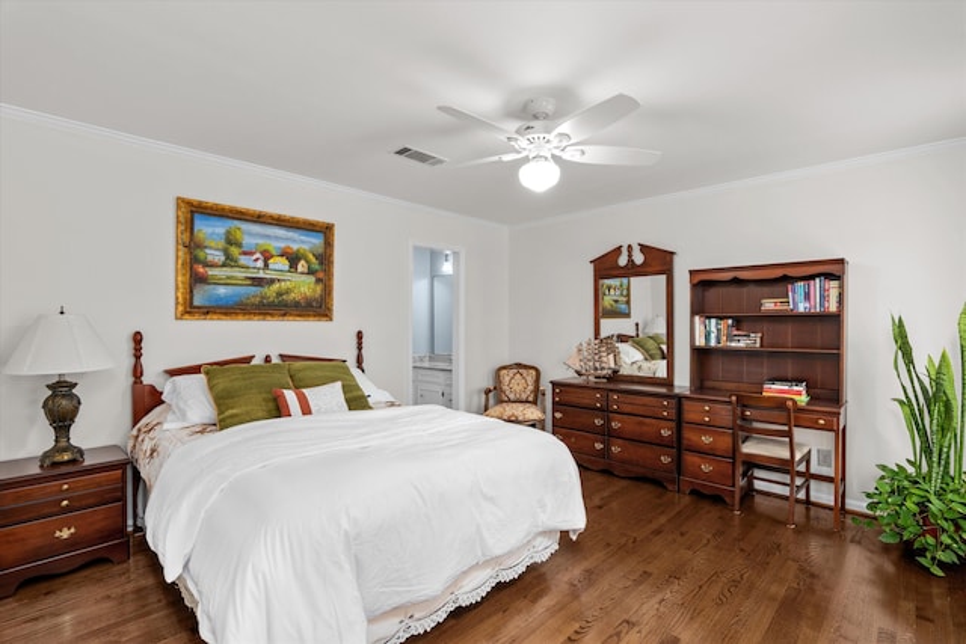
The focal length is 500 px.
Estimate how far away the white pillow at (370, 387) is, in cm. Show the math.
Edges: (348, 365), (397, 404)
True size ≈ 49.8 cm
Apparent size = √((397 - 348)² + (404 - 365)²) = 63 px
Depth = focal length × true size / apparent size = 500 × 49.8 / 63 = 395.2 cm
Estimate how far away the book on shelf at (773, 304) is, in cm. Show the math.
Edges: (760, 304), (790, 304)
True size ≈ 23.2 cm
Apparent size = 790 - 760 = 30 px
Depth = focal length × true size / apparent size = 500 × 23.2 / 30 = 386.7 cm
